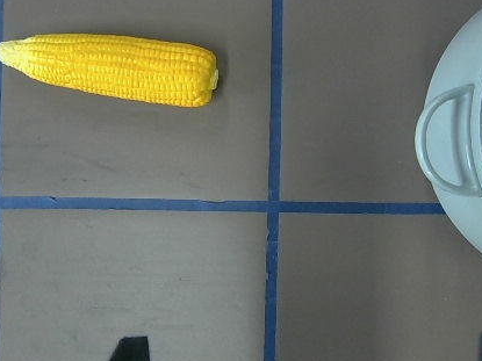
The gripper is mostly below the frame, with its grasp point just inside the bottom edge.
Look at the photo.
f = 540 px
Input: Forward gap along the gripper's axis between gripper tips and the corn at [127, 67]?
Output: About 26.6 centimetres
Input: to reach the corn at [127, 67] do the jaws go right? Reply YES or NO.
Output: NO
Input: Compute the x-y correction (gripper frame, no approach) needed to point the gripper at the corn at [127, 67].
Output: 12.1 centimetres left; 9.6 centimetres up
